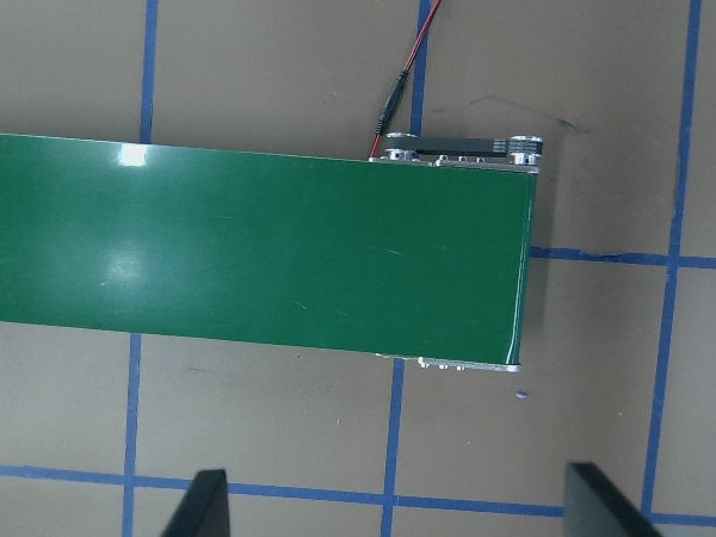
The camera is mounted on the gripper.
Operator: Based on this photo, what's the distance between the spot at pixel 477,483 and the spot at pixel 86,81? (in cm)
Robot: It's about 52 cm.
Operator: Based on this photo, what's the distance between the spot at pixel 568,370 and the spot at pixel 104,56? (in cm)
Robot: roughly 51 cm
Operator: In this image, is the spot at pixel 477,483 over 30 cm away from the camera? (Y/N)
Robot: Y
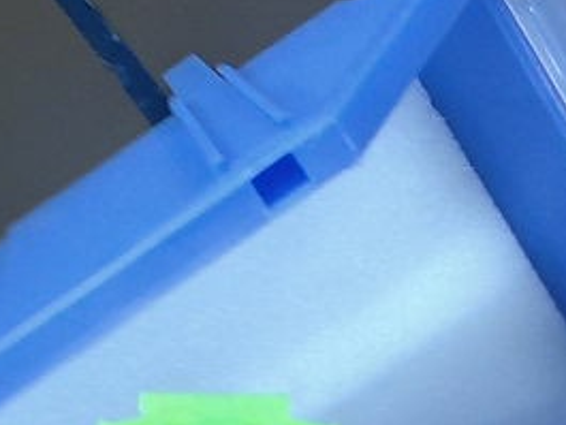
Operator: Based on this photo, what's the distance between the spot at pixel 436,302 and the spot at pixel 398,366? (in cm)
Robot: It's about 3 cm.
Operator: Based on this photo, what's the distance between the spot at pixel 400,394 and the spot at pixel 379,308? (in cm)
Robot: roughly 3 cm
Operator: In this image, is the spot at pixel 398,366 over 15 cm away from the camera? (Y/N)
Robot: Y
